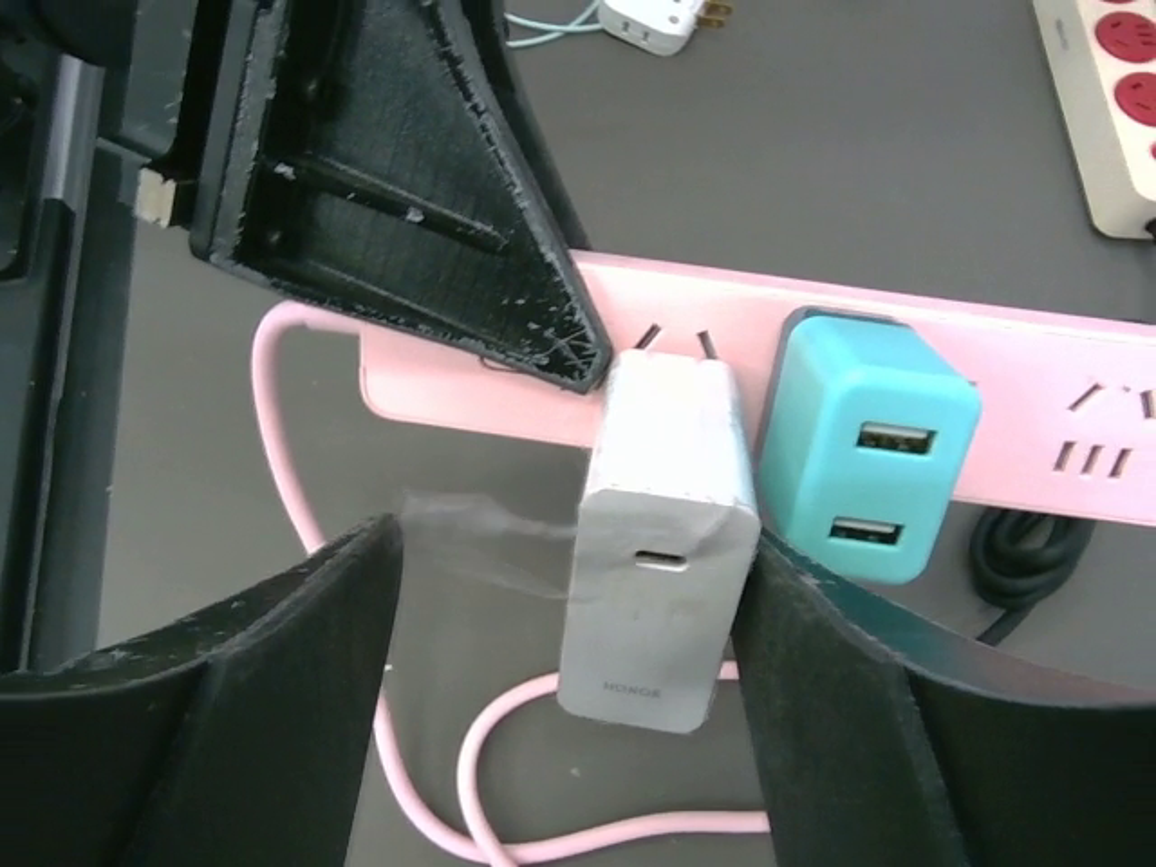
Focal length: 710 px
The white plug measures 2.9 centimetres across.
The overall length of the white plug works out to 7.4 centimetres.
The estimated distance from the teal adapter seen at (871, 470) to the white plug seen at (665, 524) is 3.8 centimetres.
